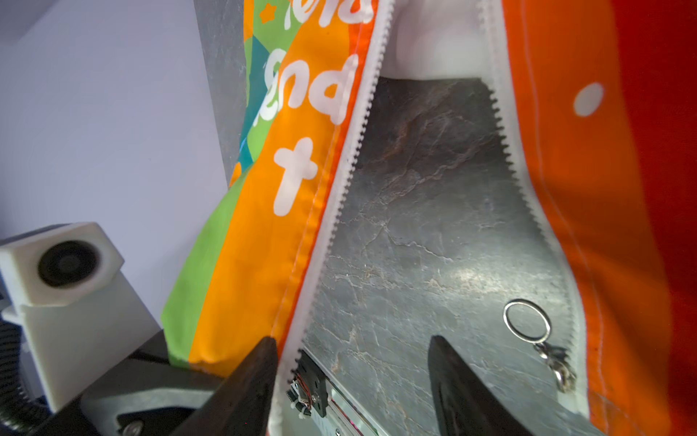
Euclidean distance, fingertips → the white zipper teeth at 574,400? Answer in a sentence.
Answer:
It measures 116 millimeters.
